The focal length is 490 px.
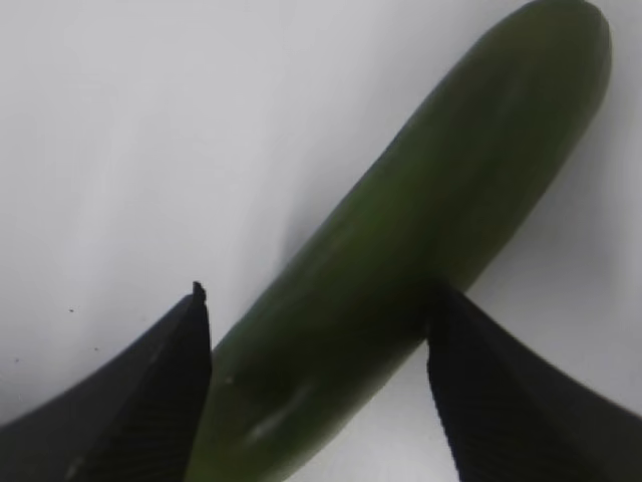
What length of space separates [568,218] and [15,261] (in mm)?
229

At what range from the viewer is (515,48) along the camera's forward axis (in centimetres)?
13.0

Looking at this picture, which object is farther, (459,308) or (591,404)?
(459,308)

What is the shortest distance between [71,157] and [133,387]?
179 mm

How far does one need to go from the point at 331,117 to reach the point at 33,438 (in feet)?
0.490

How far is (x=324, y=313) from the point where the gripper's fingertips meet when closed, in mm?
3

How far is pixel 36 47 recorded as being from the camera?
246mm

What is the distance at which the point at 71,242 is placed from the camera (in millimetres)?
217

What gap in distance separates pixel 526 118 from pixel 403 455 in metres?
0.110

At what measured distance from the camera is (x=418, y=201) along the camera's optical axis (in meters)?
0.122

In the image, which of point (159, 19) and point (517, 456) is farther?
point (159, 19)

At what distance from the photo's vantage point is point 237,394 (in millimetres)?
121

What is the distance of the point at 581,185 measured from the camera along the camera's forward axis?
0.159 m

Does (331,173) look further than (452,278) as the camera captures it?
Yes

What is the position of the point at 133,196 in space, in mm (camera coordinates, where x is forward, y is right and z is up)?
(212, -81, 11)

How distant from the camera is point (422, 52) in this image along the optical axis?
18.5 centimetres

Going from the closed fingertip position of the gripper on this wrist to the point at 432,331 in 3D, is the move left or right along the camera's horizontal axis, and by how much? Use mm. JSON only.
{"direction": "right", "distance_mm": 27}

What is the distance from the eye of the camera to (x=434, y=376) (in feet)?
0.383

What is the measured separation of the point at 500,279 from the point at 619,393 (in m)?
0.046

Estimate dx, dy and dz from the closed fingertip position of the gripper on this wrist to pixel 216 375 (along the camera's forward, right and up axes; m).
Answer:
(0.005, -0.026, -0.014)

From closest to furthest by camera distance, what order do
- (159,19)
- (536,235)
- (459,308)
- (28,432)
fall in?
(28,432) < (459,308) < (536,235) < (159,19)

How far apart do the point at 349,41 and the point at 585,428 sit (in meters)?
0.164

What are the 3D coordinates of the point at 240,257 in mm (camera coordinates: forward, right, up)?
(191, -32, -14)

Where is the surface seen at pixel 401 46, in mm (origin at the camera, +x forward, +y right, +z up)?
(188, 30, 67)

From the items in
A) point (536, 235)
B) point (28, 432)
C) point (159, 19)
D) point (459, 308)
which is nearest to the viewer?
point (28, 432)

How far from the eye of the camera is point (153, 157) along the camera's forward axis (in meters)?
0.213

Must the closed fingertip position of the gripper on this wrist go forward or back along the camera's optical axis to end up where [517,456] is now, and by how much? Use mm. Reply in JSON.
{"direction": "back", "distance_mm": 46}
